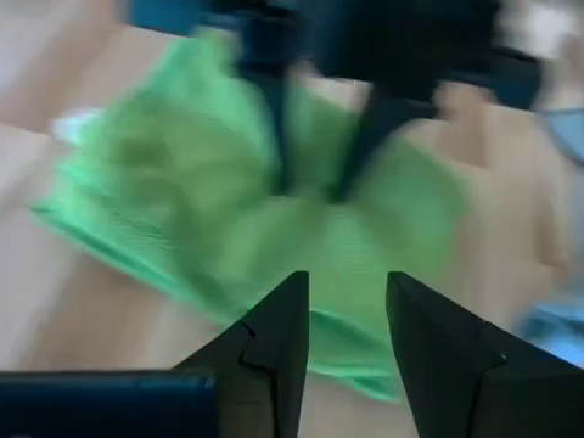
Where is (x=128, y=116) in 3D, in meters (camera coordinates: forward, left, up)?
(0.213, 0.086, 0.054)

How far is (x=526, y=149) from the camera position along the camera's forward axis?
285 millimetres

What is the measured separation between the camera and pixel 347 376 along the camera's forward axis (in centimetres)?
18.0

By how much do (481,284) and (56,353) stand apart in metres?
0.21

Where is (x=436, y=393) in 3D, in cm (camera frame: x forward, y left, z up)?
(7.2, -2.7, -3.3)

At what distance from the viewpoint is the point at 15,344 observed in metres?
0.17

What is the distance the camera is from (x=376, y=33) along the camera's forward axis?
0.15 m

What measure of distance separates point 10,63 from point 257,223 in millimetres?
176

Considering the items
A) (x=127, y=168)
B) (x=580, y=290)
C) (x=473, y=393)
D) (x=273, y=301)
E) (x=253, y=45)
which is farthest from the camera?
(x=580, y=290)

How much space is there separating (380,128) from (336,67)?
0.118 ft

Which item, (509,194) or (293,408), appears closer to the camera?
(293,408)

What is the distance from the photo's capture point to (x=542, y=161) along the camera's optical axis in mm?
282

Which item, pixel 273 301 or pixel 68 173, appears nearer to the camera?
pixel 273 301

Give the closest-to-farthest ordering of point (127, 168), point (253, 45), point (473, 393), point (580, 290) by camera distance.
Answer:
point (473, 393) < point (253, 45) < point (127, 168) < point (580, 290)

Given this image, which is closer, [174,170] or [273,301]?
[273,301]

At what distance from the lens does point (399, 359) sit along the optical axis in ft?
0.30

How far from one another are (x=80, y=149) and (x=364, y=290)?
0.16m

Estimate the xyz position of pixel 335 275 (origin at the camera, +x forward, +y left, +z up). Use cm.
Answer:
(19.2, -2.1, -2.8)

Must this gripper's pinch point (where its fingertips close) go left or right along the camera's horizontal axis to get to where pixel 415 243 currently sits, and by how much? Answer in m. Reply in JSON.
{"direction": "right", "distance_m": 0.050}

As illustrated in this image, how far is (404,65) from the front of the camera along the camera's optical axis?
0.524 ft

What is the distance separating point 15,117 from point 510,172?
309 mm

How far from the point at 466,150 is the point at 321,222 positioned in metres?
0.14

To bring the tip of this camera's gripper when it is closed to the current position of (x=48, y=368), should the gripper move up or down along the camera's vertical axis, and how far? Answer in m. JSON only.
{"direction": "down", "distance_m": 0.041}

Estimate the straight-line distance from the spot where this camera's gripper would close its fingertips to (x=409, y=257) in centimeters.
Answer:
10.9

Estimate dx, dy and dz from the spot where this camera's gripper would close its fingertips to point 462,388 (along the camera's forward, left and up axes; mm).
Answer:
(-46, -11, -8)

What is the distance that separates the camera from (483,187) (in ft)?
0.85

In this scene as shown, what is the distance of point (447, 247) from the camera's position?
22.5cm
